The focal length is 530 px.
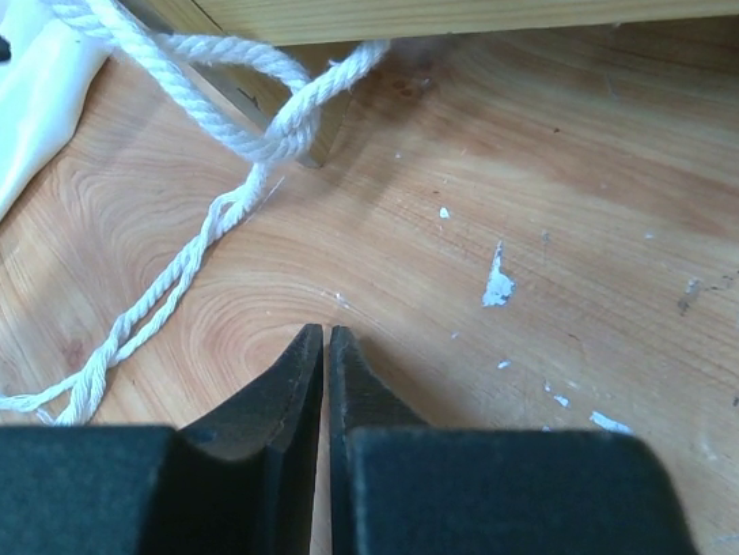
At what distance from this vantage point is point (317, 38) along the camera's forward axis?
0.425 feet

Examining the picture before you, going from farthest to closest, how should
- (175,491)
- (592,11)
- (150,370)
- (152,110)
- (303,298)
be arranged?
1. (152,110)
2. (150,370)
3. (303,298)
4. (592,11)
5. (175,491)

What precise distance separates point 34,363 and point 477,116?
0.680ft

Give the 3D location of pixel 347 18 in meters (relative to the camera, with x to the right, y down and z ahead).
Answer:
(-0.005, -0.059, 0.118)

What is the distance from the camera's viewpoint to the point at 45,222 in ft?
0.86

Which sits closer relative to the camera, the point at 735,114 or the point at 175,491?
the point at 175,491

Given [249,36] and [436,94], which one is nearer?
[249,36]

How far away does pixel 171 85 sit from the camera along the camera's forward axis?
12.3cm

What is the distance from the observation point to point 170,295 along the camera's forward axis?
0.19 meters

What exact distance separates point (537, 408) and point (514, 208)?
53 mm

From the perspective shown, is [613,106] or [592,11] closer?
[592,11]

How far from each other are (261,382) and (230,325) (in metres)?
0.08

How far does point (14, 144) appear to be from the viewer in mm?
278

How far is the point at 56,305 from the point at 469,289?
190 millimetres

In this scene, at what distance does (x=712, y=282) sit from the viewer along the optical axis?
0.380ft

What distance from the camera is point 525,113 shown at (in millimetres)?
153

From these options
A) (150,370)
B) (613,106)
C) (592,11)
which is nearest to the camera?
(592,11)

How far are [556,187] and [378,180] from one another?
5.5 centimetres

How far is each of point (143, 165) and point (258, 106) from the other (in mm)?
110

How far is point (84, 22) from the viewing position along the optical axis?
12.2cm

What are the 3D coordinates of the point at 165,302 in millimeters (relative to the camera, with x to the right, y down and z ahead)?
(-76, 9, 194)

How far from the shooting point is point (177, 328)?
188mm

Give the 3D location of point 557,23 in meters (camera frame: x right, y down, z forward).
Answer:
(0.035, -0.047, 0.098)
